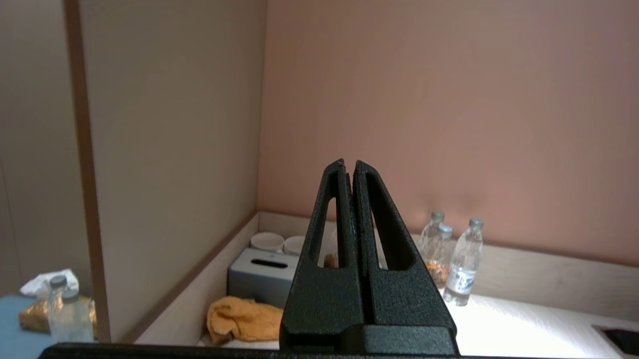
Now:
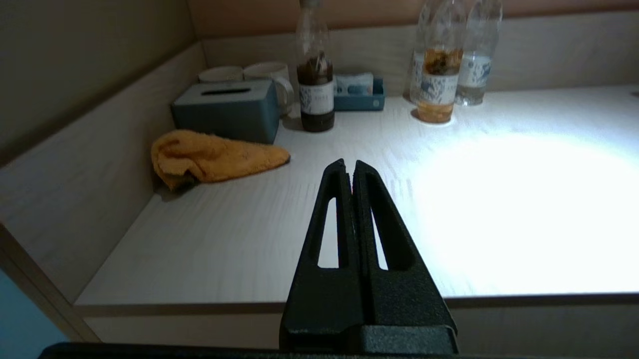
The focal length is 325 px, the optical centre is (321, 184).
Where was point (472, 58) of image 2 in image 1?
[458, 272]
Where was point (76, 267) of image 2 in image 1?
out of view
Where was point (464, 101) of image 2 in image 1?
[451, 301]
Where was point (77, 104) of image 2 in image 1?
[178, 281]
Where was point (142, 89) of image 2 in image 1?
[215, 262]
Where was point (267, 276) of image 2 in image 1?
out of view
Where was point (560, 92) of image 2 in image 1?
[533, 309]
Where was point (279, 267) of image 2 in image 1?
out of view
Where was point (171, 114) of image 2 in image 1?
[226, 274]
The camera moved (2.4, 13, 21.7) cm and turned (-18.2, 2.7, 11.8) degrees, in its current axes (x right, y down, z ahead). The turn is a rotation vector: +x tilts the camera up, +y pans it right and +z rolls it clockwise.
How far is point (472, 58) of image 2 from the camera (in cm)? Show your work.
Same point in image 1: (458, 272)
Lens distortion: small
Corrected for the turn = (458, 272) rotated by (18.2, -2.7, -11.8) degrees = (442, 140)
Shift in y = 140 - 58 = 82 px
Pixels from centre = 140 - 184 = -44 px
Depth = (focal length * move down - pixels from centre * move ahead) / shift = (325 * 13 - (-44) * 21.7) / 82 = (4225 - (-954.8)) / 82 = 5179.8 / 82 = 63.2 cm
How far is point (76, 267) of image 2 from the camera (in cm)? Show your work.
Same point in image 1: out of view, so can't triangulate
Depth by eye ≈ 33.9 cm
